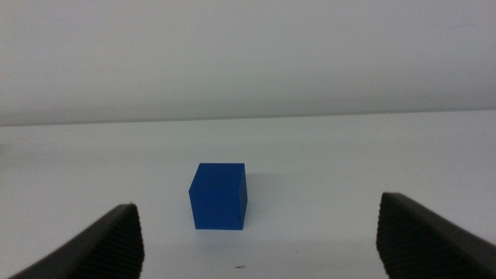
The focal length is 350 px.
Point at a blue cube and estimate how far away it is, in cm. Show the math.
Pixel: (218, 196)
Opposite edges: (217, 163), (217, 229)
Size in pixels = 229 - 163 = 66 px
Actual size ≈ 6.7 cm
Depth = focal length × actual size / size in pixels = 350 × 6.7 / 66 = 35.5 cm
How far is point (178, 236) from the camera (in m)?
0.352
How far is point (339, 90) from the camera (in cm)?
63.4
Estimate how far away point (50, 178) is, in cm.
45.5
